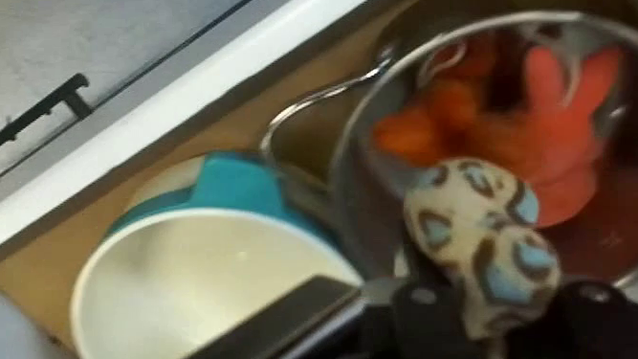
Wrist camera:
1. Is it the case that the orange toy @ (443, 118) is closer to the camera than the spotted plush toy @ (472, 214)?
no
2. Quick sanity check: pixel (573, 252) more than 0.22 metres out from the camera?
yes
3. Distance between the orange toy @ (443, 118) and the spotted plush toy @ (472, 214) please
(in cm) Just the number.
11.3
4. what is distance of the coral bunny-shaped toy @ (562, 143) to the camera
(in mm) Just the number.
262
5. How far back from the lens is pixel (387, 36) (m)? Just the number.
0.275
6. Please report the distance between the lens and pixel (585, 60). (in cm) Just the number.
24.3
